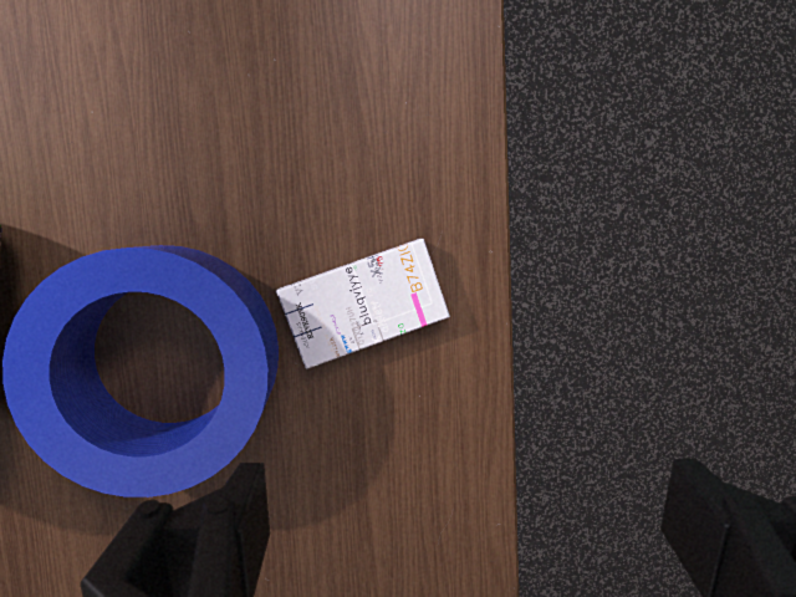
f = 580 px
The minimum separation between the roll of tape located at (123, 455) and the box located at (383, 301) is 0.9 cm.
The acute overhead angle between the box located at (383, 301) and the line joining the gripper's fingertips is 19 deg.
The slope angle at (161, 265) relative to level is 0 deg.
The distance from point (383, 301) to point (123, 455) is 14.2 cm.
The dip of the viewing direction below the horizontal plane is 81 deg.
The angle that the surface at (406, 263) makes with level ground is 0 deg.
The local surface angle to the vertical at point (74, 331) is 0 deg.
